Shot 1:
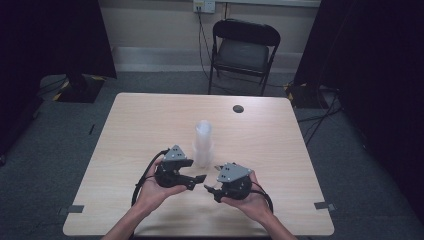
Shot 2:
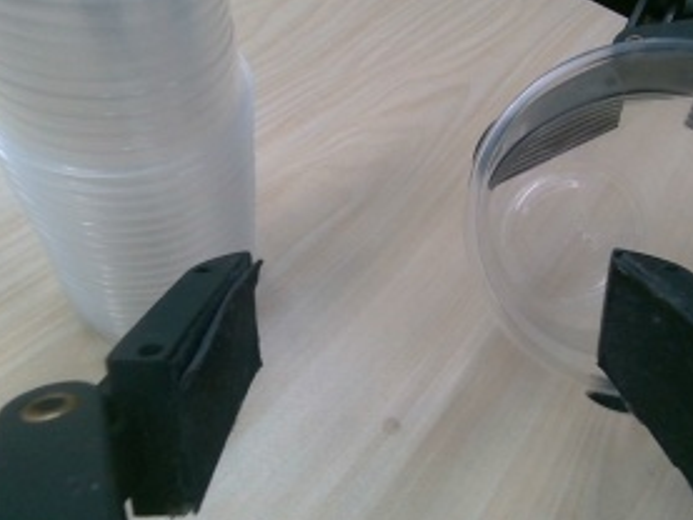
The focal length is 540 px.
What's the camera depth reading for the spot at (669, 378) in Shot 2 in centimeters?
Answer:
8.0 centimetres
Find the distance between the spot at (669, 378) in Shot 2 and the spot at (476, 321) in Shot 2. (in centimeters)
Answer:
15.3 centimetres
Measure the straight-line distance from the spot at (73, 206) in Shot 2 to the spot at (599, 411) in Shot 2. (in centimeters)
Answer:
20.1 centimetres
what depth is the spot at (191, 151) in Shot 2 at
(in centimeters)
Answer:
14.2 centimetres
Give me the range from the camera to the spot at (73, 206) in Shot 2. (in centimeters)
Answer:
14.4 centimetres
